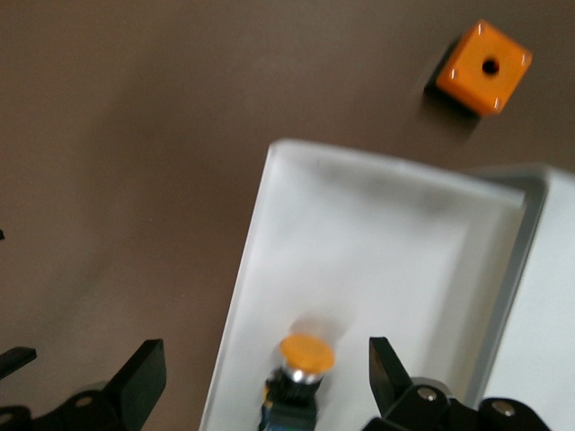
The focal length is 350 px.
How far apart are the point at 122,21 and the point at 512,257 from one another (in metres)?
0.48

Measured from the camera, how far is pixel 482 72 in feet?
1.32

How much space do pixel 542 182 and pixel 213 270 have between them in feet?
1.22

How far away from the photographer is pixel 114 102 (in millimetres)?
430

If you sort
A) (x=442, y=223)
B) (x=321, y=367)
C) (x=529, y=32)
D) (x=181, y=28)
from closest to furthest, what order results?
(x=321, y=367) < (x=442, y=223) < (x=181, y=28) < (x=529, y=32)

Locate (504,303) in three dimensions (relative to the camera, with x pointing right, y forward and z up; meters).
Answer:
(0.148, 0.238, -0.060)

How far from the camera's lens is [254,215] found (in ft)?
0.83

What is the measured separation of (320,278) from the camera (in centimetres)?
26.4

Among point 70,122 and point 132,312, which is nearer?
point 70,122

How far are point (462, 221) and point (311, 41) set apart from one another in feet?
1.01

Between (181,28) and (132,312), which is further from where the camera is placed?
(132,312)

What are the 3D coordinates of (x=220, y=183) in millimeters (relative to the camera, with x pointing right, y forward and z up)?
(-90, 453, 43)

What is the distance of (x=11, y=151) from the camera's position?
16.83 inches

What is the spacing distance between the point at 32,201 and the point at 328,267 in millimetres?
399

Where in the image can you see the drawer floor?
(377, 243)

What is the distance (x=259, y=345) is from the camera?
264mm

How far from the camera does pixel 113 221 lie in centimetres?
44.8

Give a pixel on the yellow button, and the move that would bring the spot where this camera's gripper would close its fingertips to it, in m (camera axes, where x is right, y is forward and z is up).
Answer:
(305, 355), offset (0.022, 0.080, -0.037)

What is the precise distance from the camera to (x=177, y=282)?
463mm
